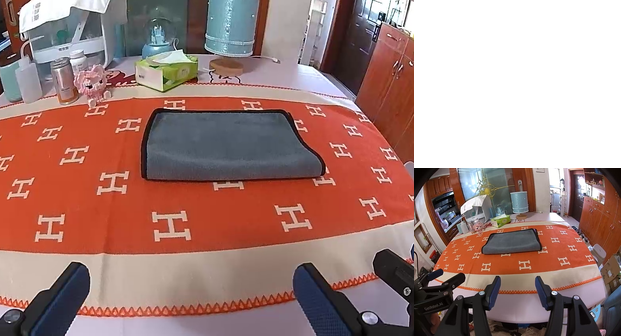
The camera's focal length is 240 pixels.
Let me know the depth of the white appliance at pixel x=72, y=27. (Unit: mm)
About 561mm
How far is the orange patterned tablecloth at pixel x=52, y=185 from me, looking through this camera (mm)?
About 335mm
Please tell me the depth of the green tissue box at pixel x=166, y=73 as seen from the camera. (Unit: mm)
About 528mm
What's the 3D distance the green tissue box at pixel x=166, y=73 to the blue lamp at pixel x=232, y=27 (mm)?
About 215mm
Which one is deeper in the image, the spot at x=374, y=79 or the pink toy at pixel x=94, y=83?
The spot at x=374, y=79
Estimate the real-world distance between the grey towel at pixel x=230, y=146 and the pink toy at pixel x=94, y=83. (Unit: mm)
About 335mm
